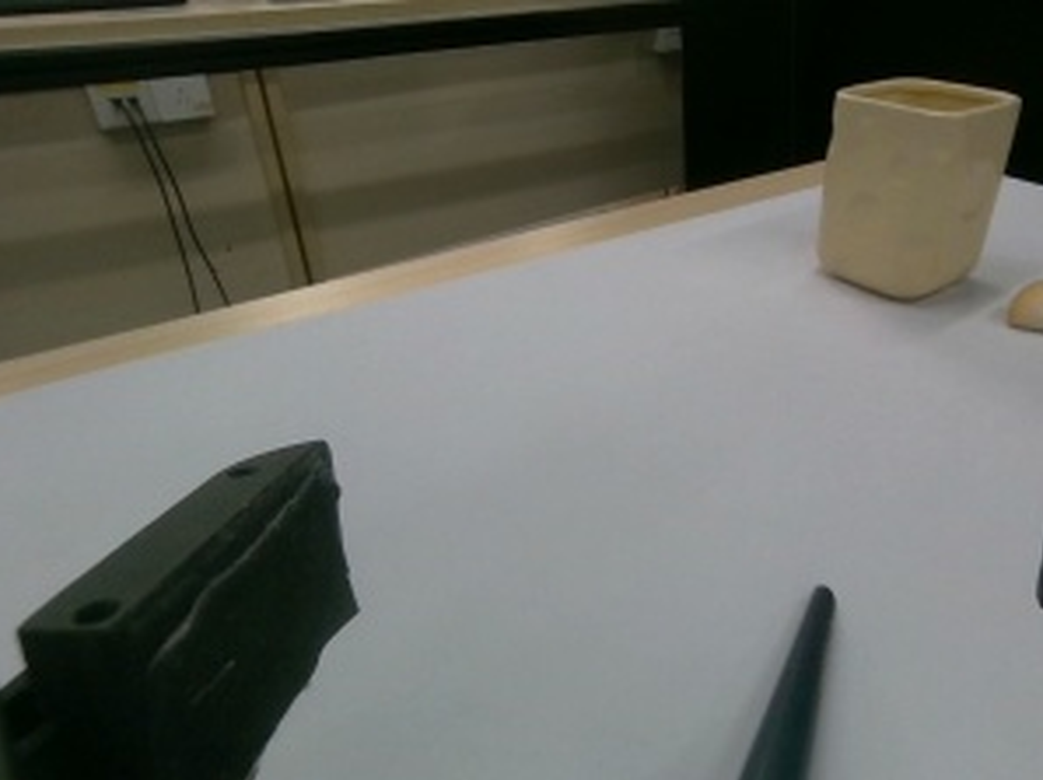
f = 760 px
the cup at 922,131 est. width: 9.4 cm
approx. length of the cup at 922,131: 13.4 cm
